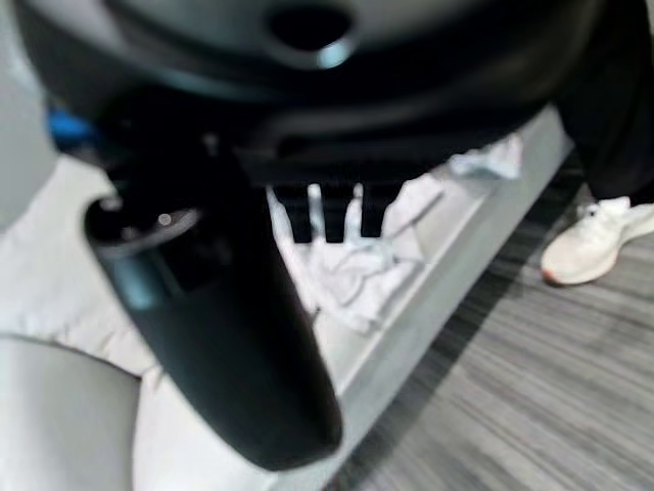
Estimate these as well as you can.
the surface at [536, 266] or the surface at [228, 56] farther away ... surface at [536, 266]
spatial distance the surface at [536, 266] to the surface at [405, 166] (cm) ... 74
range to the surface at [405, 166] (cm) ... 7
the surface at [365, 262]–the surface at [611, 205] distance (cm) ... 49
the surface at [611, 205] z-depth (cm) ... 56
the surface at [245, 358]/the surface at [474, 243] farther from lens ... surface at [474, 243]
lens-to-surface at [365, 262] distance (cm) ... 43
